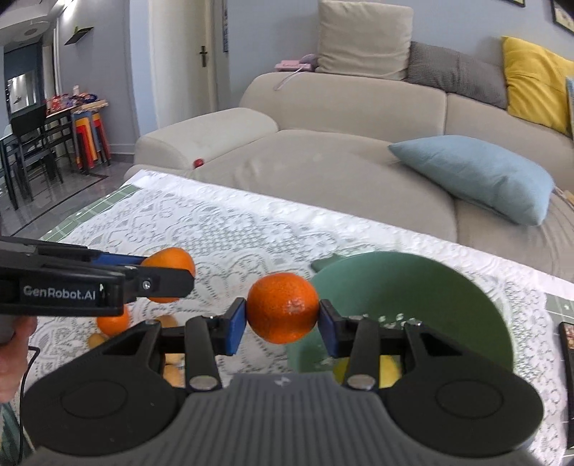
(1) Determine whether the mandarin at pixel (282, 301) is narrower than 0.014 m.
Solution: No
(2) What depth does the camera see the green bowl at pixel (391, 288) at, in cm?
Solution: I'd estimate 26.7 cm.
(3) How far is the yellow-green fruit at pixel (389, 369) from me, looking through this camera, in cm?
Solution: Depth: 17.1 cm.
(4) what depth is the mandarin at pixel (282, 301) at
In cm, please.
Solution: Estimated at 12.1 cm.
